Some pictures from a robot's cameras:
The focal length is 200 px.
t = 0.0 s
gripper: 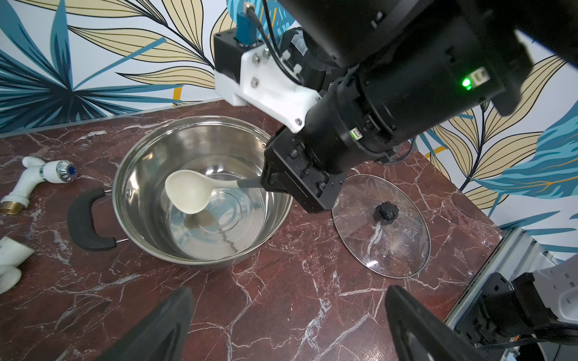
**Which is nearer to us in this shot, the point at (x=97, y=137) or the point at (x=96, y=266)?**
It's the point at (x=96, y=266).

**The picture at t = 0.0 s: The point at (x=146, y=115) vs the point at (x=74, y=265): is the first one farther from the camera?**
yes

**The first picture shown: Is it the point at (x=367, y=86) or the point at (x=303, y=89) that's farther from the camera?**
The point at (x=303, y=89) is the more distant one.

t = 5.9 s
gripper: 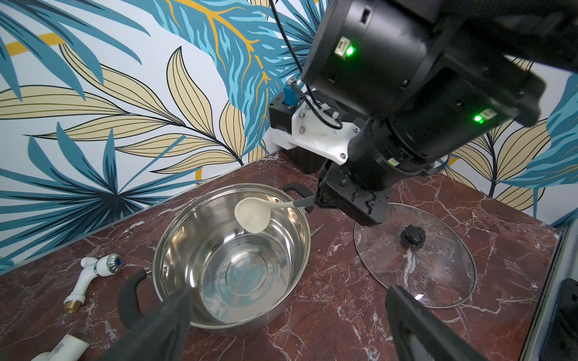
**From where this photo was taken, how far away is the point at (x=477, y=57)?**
I'd estimate 11 centimetres.

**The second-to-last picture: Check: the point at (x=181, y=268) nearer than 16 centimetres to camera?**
no

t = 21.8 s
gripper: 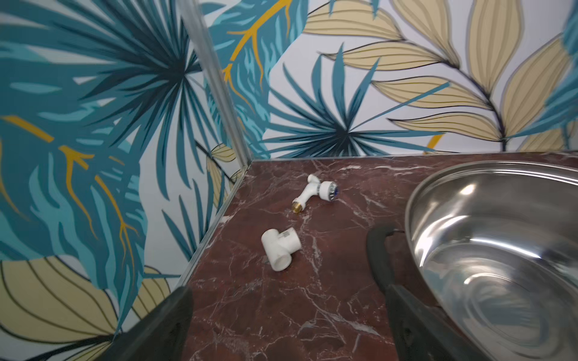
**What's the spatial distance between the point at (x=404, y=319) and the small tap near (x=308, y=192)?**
It's about 36 centimetres.

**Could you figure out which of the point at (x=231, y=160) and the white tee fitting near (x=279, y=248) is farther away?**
The point at (x=231, y=160) is deeper.

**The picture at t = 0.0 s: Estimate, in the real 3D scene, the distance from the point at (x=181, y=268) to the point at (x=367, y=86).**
I'd say 37 centimetres.

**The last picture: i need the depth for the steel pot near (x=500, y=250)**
30 centimetres, roughly.

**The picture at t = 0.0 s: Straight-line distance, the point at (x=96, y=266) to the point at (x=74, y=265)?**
Close to 3 centimetres.

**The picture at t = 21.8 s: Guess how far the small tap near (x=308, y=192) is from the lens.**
About 44 centimetres from the camera.

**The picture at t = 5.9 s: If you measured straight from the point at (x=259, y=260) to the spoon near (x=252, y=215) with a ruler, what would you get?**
Approximately 10 centimetres.

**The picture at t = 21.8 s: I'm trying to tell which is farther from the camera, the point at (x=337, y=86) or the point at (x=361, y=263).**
The point at (x=337, y=86) is the more distant one.

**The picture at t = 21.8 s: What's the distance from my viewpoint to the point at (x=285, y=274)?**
It's about 34 centimetres away.

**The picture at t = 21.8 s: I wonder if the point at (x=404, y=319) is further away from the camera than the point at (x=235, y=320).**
no

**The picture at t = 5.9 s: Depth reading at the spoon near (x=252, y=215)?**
Roughly 42 centimetres from the viewpoint.

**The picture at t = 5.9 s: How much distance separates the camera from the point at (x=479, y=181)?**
About 63 centimetres from the camera.

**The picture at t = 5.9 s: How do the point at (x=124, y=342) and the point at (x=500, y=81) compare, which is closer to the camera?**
It looks like the point at (x=124, y=342) is nearer.

